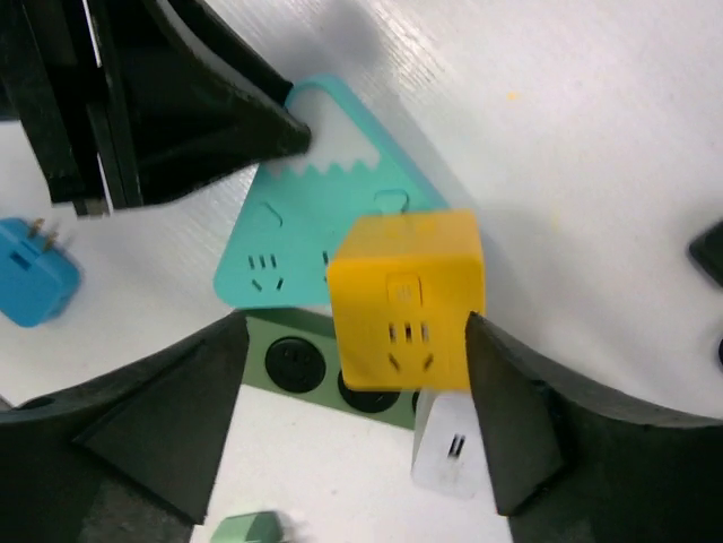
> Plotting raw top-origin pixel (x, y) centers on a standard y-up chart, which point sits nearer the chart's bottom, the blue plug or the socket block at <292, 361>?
the blue plug
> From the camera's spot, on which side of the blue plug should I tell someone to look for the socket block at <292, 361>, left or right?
right
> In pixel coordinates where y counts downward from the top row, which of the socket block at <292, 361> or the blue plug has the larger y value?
the socket block
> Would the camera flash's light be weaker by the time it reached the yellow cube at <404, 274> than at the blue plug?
no
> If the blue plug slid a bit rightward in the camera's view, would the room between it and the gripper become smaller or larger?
smaller
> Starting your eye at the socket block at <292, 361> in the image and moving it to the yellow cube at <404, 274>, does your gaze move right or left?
right
